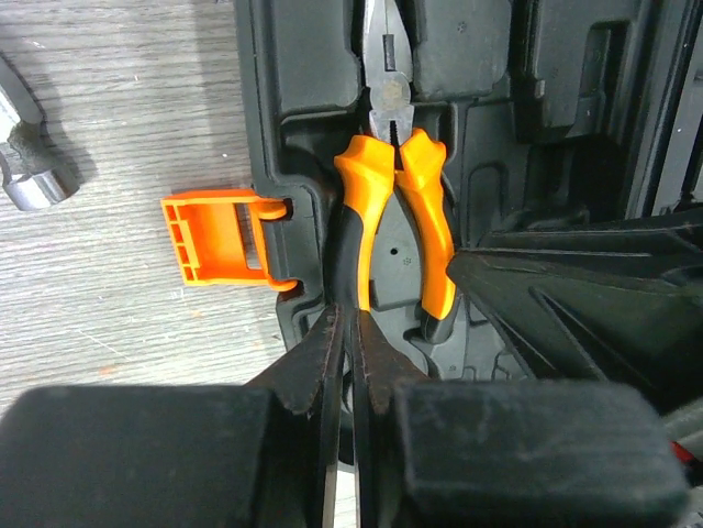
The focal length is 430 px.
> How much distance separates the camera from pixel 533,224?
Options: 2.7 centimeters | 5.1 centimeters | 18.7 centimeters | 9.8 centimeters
18.7 centimeters
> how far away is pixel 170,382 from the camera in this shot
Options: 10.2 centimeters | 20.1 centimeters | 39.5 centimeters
20.1 centimeters
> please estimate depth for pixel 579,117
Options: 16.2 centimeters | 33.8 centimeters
16.2 centimeters
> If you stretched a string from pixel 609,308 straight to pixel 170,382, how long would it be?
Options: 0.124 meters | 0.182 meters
0.182 meters
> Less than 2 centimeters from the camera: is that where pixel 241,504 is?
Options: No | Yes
No
